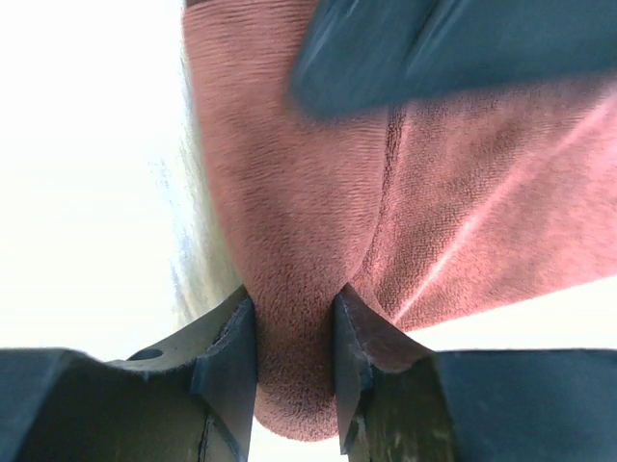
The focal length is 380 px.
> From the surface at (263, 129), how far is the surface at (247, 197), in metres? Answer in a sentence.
The distance of the surface at (263, 129) from the surface at (247, 197) is about 0.021 m.
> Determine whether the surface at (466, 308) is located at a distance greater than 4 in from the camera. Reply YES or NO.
YES
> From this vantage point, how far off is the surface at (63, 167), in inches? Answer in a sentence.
The surface at (63, 167) sits 5.4 in from the camera.
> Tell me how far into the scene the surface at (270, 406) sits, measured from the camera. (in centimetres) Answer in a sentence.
The z-distance from the camera to the surface at (270, 406) is 12.6 cm.
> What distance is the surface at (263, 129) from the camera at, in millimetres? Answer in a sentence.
The camera is separated from the surface at (263, 129) by 112 mm.
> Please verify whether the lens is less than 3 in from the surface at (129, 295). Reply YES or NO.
NO
